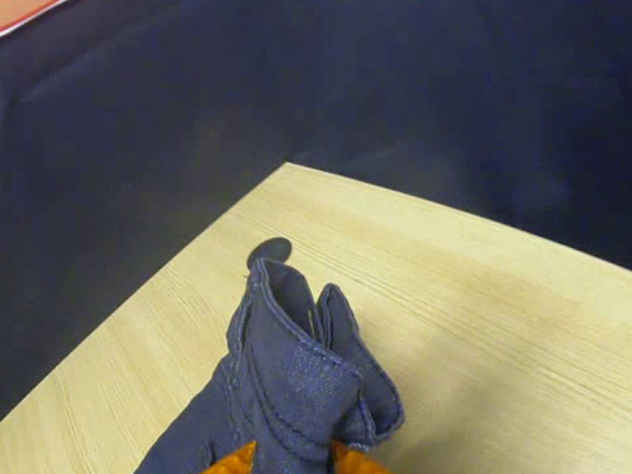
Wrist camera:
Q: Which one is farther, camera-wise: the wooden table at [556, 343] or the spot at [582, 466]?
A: The farther one is the wooden table at [556, 343].
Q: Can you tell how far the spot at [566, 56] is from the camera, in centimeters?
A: 46 cm or so.
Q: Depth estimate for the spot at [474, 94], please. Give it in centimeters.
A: Its depth is about 58 cm.
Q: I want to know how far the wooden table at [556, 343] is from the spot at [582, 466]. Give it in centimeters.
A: Close to 10 cm.
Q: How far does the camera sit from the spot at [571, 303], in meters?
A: I'd say 0.27 m.
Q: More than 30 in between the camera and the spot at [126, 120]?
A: Nope.
